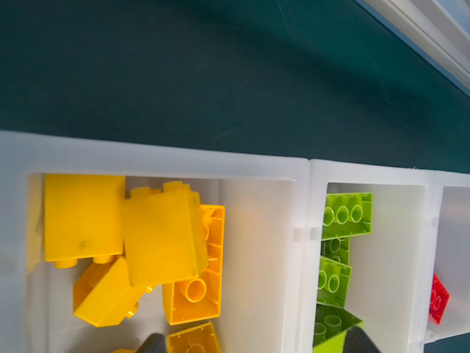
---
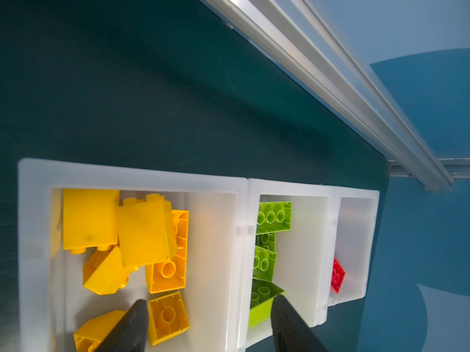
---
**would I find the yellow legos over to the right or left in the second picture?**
left

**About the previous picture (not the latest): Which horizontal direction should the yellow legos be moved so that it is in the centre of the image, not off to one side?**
right

